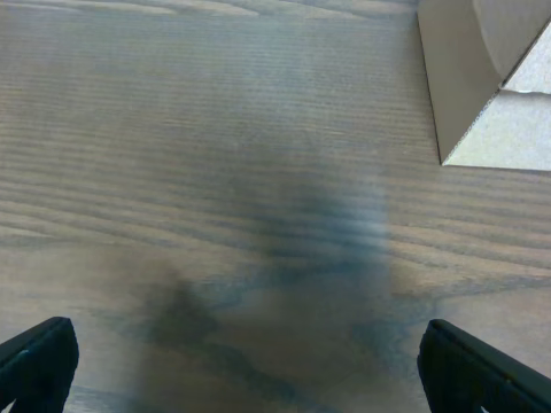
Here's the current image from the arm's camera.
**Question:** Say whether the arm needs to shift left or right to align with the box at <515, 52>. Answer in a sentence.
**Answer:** Relative to the gripper, the box at <515, 52> is on the right.

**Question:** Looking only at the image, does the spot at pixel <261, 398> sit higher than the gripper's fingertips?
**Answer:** No.

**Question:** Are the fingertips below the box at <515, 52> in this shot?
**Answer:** Yes.

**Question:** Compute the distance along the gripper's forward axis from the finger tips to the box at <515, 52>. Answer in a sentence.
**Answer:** The box at <515, 52> lies ahead of the gripper tips, along the gripper axis, by 8.0 centimetres.

